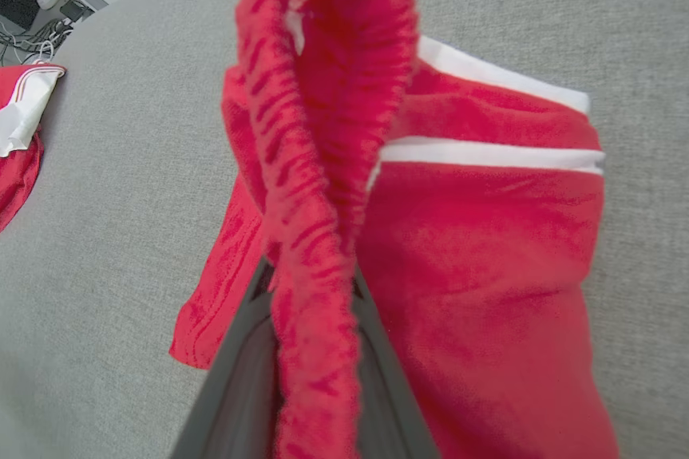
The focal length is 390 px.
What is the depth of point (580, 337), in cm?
12.8
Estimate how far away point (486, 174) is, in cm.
13.8
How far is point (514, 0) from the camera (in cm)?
18.9
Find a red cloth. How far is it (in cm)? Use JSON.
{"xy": [471, 236], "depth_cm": 13.7}
